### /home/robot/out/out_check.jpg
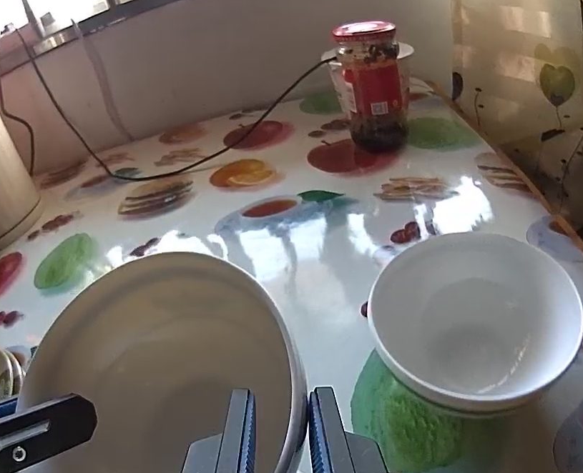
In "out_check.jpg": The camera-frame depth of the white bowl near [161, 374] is 160mm.
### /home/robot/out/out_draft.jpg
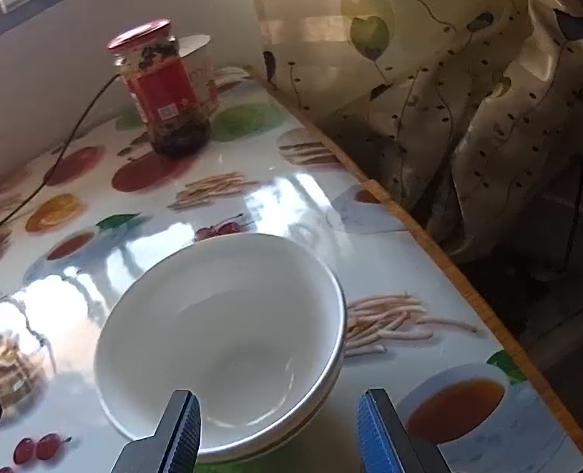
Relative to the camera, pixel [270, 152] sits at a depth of 390mm.
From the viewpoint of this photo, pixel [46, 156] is 576mm away.
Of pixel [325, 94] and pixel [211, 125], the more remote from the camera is pixel [325, 94].
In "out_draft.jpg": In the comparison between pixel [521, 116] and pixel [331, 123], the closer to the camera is pixel [521, 116].
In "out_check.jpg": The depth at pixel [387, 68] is 420mm.
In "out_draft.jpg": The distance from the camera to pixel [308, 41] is 492mm.
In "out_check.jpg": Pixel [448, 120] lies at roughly 509mm from the camera.
